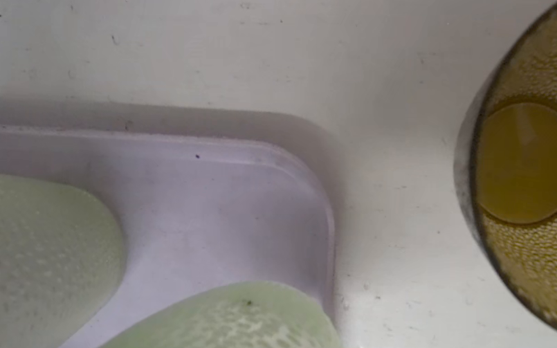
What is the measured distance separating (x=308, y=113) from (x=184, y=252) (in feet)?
0.254

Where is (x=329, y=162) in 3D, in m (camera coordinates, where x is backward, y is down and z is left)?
(-0.197, -0.004, -0.023)

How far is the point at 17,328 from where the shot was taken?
0.147 m

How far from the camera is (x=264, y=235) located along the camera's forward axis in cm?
20.1

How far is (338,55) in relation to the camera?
195 mm

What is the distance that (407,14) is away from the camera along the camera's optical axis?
7.42 inches

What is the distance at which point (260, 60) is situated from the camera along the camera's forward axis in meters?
0.202

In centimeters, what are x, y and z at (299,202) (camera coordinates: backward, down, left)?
(-19.8, 1.2, -1.0)

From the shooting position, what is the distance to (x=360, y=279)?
0.195m

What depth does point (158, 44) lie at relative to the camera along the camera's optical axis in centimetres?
21.2

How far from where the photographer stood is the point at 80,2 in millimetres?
219

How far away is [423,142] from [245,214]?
8.0cm

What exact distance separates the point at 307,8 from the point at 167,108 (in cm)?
7.0

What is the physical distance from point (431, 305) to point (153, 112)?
14.2 cm

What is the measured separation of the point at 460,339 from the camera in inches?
7.34

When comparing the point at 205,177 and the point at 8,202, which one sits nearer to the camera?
the point at 8,202

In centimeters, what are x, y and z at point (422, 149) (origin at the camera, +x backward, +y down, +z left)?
(-18.8, -0.9, -6.1)

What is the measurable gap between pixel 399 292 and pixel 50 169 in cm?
15.8

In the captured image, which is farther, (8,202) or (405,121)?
(405,121)

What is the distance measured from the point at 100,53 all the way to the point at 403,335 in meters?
0.171
